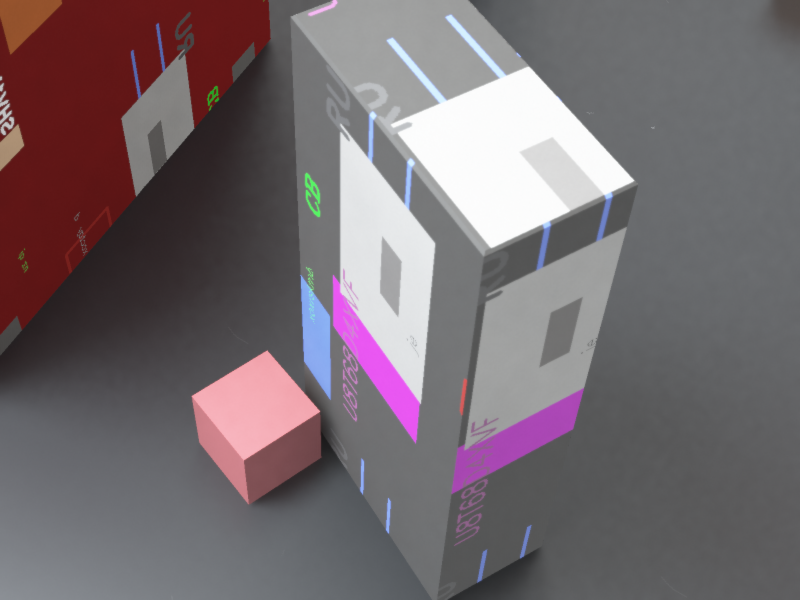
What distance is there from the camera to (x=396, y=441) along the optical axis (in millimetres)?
393

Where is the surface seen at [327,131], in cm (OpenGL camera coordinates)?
(-1.8, 4.2, -33.6)

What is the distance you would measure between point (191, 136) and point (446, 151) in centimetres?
26.3

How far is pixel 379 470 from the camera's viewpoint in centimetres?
42.1

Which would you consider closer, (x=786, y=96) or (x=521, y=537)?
(x=521, y=537)

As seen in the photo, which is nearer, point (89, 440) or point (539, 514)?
point (539, 514)

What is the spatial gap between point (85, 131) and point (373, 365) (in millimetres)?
154

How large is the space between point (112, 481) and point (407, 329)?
15.3 centimetres

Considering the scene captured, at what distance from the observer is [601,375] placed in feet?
1.583

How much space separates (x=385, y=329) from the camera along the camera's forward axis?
360 millimetres

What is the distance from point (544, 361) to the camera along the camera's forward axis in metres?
0.339

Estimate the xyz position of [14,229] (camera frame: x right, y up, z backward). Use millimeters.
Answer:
(-129, 24, -453)

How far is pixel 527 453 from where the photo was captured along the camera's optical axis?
1.236 feet

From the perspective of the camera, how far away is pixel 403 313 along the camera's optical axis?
0.342 metres

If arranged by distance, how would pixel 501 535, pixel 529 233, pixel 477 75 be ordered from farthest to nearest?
1. pixel 501 535
2. pixel 477 75
3. pixel 529 233

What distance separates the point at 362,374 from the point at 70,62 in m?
0.147

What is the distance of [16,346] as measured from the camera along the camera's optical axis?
48.1 cm

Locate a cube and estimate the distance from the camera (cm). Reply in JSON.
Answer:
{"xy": [258, 426], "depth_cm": 43.1}
